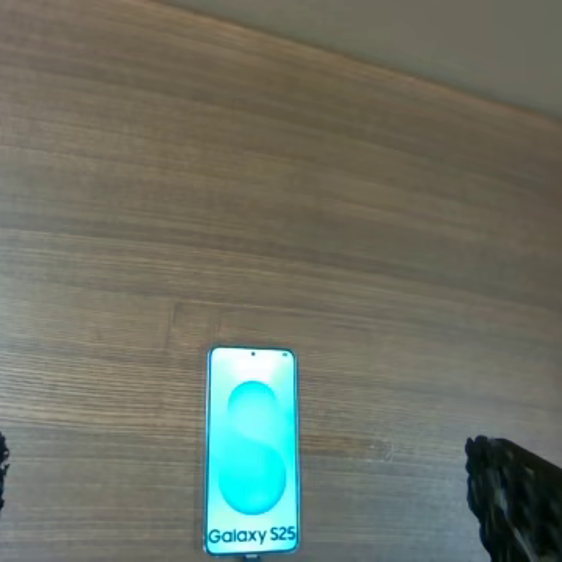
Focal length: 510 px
What depth does the camera see the phone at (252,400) at, in inches? Answer in a sentence. Answer: Its depth is about 15.0 in.
what's the side-to-side gap from the fingers to the phone
(in inches) Tell me briefly. Answer: Around 0.2 in right.
